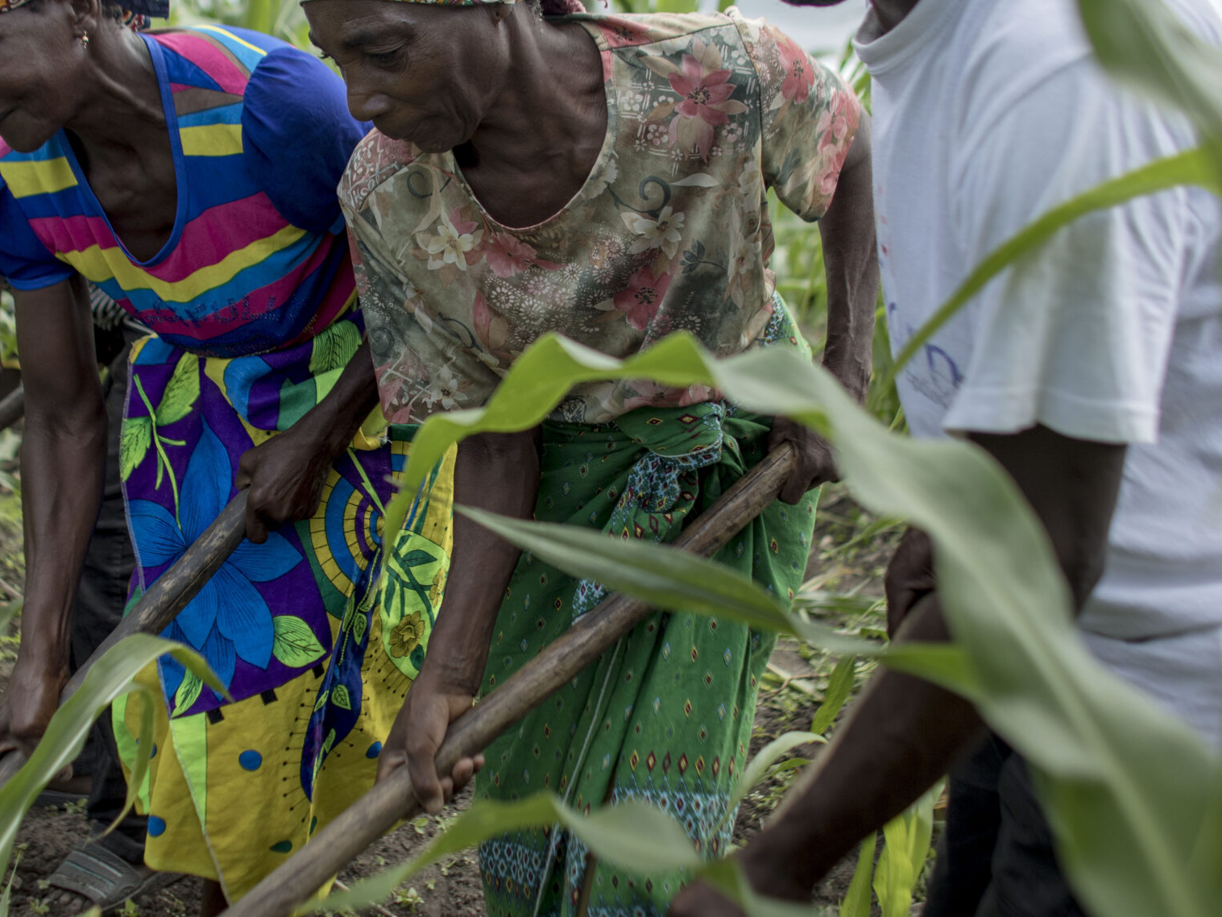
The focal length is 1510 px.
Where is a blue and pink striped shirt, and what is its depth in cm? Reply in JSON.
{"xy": [223, 209], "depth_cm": 145.2}
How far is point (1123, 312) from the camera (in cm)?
78.8
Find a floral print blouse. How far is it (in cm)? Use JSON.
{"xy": [611, 231], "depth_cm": 125.3}
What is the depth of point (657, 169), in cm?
123.6
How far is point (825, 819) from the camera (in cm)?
88.9
